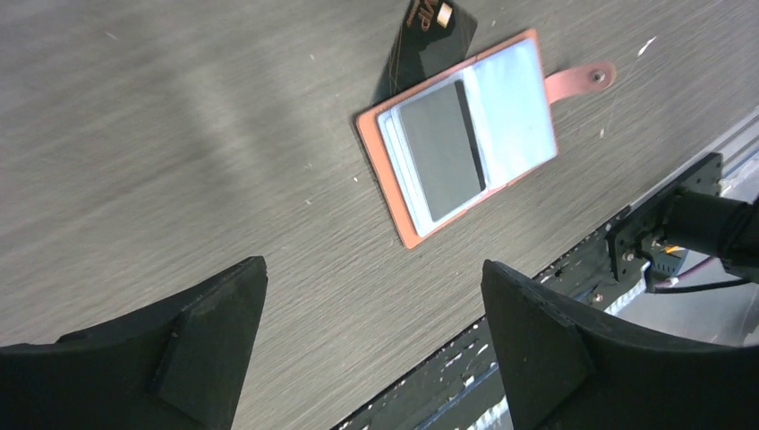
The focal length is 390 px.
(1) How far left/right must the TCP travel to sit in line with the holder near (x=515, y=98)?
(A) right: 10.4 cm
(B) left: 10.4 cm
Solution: (A) right: 10.4 cm
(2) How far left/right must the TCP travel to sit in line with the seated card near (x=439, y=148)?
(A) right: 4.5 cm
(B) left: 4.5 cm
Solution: (A) right: 4.5 cm
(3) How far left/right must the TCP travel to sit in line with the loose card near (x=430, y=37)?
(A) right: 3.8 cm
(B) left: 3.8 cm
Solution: (A) right: 3.8 cm
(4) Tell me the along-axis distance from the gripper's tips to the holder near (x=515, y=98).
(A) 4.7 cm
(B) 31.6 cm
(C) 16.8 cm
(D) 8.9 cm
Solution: (C) 16.8 cm
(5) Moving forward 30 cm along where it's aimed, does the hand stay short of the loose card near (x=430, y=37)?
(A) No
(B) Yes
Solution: (A) No
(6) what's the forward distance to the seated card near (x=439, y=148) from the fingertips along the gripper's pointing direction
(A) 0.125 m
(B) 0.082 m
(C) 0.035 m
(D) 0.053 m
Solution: (A) 0.125 m
